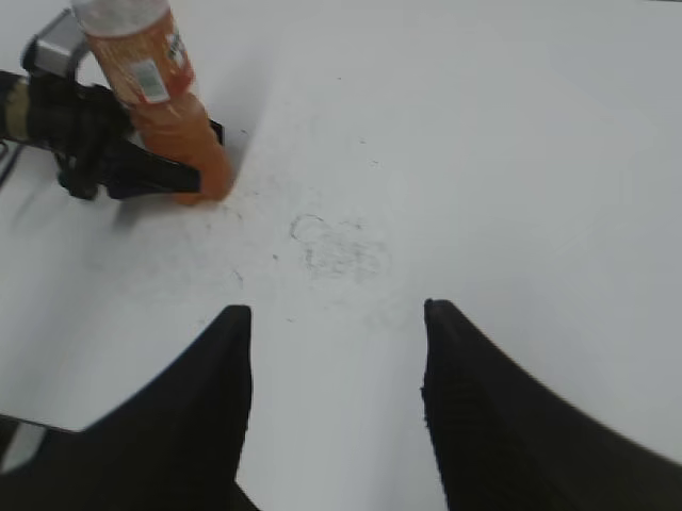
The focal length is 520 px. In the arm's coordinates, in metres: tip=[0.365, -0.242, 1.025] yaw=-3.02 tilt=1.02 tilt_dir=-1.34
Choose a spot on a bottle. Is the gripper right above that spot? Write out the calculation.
Bottle: at (133, 36)
Spot straight below the gripper: (401, 497)
Gap right in the picture ≈ -0.139 m
Gap up in the picture ≈ 0.246 m
Picture right, in the arm's axes = (cos(yaw), sin(yaw)) = (cos(-3.02), sin(-3.02)) = (-0.993, -0.121)
Picture up, in the arm's axes = (-sin(yaw), cos(yaw)) = (0.121, -0.993)
Move = gap right · picture right + gap up · picture up = -0.139 · (-0.993, -0.121) + 0.246 · (0.121, -0.993) = (0.168, -0.227) m
New position = tip + move = (0.365, -0.242) + (0.168, -0.227) = (0.533, -0.469) m
Length of the move = √(0.168² + (-0.227)²) = 0.282 m
Lined up (within 0.02 m)? 0.282 ≥ 0.02, so no
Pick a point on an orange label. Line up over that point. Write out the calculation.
Orange label: at (145, 64)
Spot straight below the gripper: (401, 497)
Gap right in the picture ≈ -0.140 m
Gap up in the picture ≈ 0.243 m
Picture right, in the arm's axes = (cos(yaw), sin(yaw)) = (cos(-3.02), sin(-3.02)) = (-0.993, -0.121)
Picture up, in the arm's axes = (-sin(yaw), cos(yaw)) = (0.121, -0.993)
Move = gap right · picture right + gap up · picture up = -0.140 · (-0.993, -0.121) + 0.243 · (0.121, -0.993) = (0.168, -0.224) m
New position = tip + move = (0.365, -0.242) + (0.168, -0.224) = (0.533, -0.466) m
Length of the move = √(0.168² + (-0.224)²) = 0.280 m
Lined up to begin with (within 0.02 m)? 0.280 ≥ 0.02, so no
